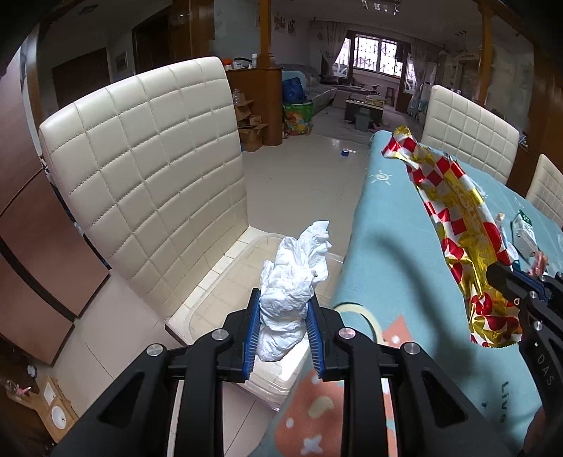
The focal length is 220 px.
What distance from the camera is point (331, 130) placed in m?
2.61

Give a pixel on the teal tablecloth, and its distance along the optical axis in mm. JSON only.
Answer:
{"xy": [387, 246], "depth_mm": 221}

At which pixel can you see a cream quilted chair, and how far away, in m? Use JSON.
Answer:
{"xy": [141, 169], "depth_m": 0.290}

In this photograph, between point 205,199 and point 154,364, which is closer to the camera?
point 154,364

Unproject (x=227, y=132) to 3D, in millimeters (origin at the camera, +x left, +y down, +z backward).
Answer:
(120, -235, -427)

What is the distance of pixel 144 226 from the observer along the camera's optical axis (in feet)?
1.07

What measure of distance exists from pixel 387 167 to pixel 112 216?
1.564 ft

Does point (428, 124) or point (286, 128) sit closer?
point (428, 124)

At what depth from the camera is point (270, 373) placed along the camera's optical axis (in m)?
0.37

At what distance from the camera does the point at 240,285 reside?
1.745 feet

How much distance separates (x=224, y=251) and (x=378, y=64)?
6035 mm

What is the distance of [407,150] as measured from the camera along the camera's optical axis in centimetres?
15.6

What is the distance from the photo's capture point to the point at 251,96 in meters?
1.83

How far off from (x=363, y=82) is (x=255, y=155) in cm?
459.3

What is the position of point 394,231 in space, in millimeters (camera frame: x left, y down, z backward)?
(-136, -8, -236)

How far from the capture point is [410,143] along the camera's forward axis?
5.96 inches

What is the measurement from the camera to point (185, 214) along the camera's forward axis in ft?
1.37

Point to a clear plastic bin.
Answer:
[225, 281]

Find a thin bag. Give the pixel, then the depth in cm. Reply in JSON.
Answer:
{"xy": [294, 281], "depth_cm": 11.0}

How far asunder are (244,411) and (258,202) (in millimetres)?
1270
